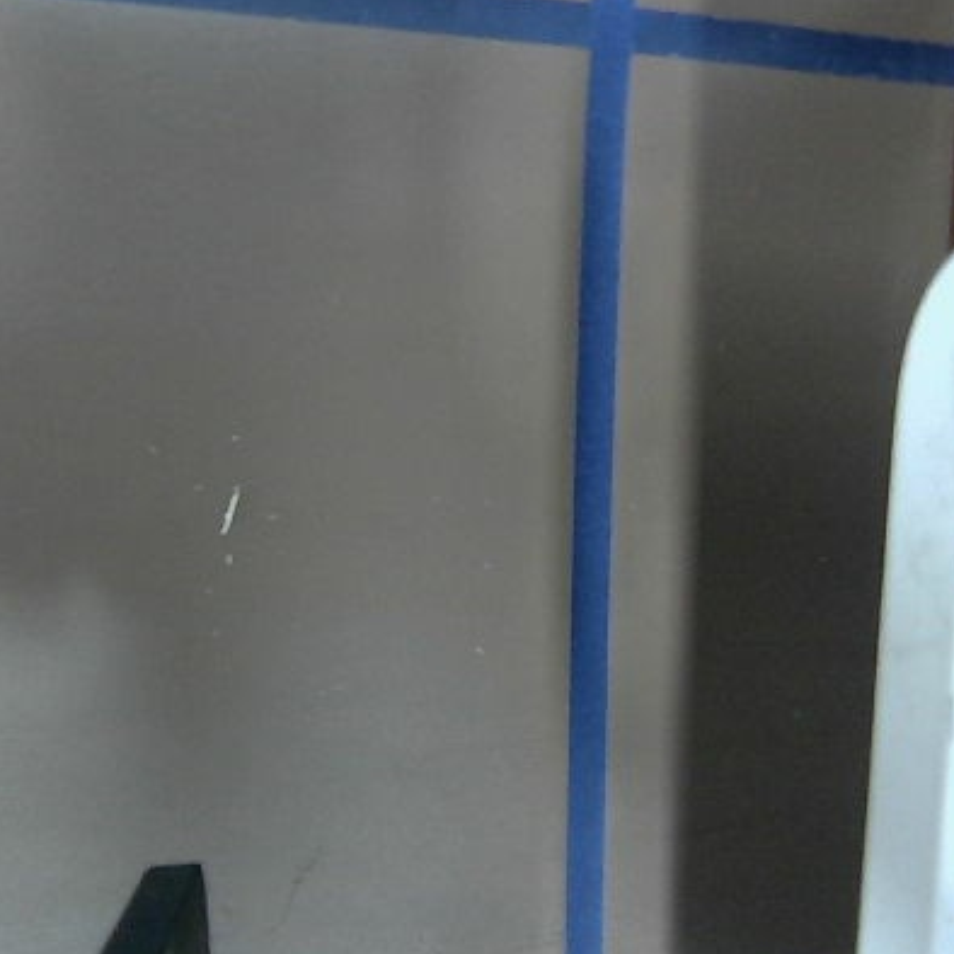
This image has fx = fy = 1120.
Measured left/right from the fingertips, the white handle located at (952, 623) sits 5 centimetres right.
On the wrist cam picture, the white handle located at (952, 623) is away from where the fingers aim, vertically, by 4 centimetres up.
